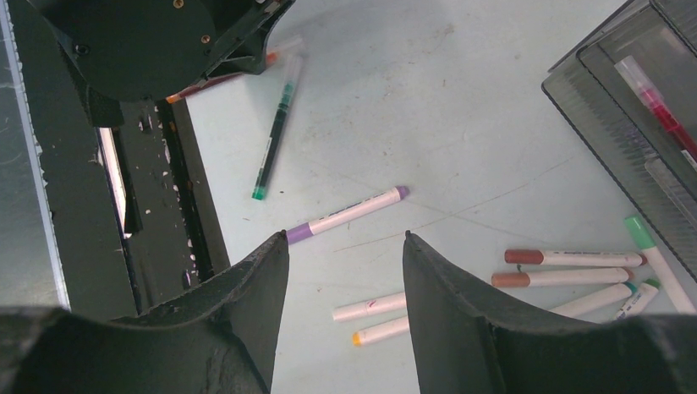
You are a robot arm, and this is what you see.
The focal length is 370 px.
From where the picture was taken, the surface at [583, 229] is about thirty-three centimetres away.
Judging by eye, the surface at [263, 250] is twelve centimetres from the camera.
The distance from the purple marker at pixel [347, 214] to the surface at [10, 143] is thirty-three centimetres.
The distance from the camera to the purple marker at pixel [347, 214] is thirty-three centimetres.
